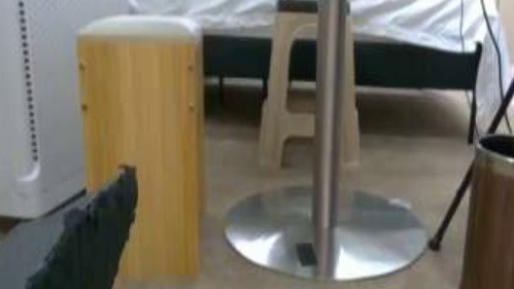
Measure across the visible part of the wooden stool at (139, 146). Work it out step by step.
True size ~ 24.2 cm
Edges: (84, 148), (203, 145)
Apparent size = sqrt((203 - 84)**2 + (148 - 145)**2) = 119 px
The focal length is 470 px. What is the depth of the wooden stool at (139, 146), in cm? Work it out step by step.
Depth = focal length * true size / apparent size = 470 * 24.2 / 119 = 95.6 cm
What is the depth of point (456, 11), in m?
2.239
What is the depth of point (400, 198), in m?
1.562
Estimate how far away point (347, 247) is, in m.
1.184
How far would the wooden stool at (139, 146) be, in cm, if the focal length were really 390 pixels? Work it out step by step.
Depth = focal length * true size / apparent size = 390 * 24.2 / 119 = 79.3 cm
